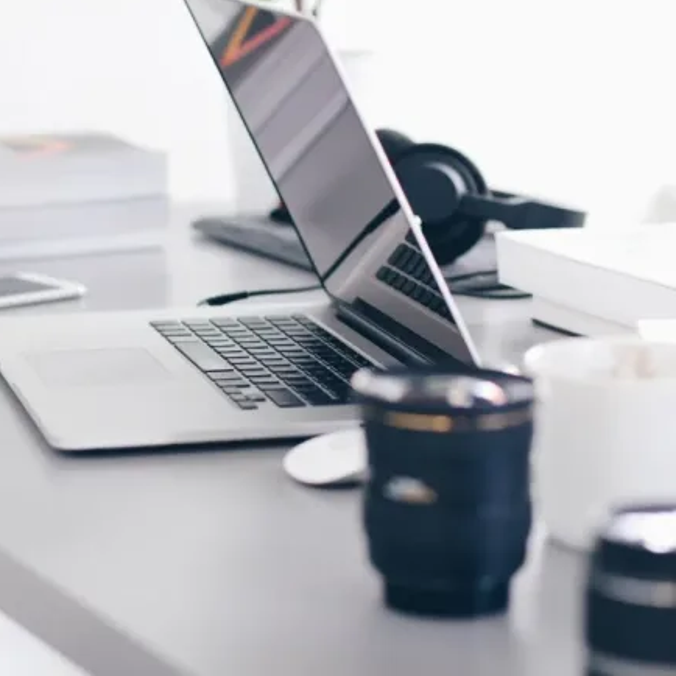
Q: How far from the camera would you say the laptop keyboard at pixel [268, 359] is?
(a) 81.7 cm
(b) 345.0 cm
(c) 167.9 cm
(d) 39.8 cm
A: c
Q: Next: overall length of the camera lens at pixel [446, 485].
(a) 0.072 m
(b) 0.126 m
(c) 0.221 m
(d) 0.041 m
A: b
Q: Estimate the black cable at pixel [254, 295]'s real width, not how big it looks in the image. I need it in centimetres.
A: 0.4 cm
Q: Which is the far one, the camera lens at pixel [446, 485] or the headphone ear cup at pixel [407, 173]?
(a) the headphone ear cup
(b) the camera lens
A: a
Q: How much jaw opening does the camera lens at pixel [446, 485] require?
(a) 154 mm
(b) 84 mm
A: b
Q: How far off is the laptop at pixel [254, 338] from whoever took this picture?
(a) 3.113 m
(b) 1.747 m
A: b
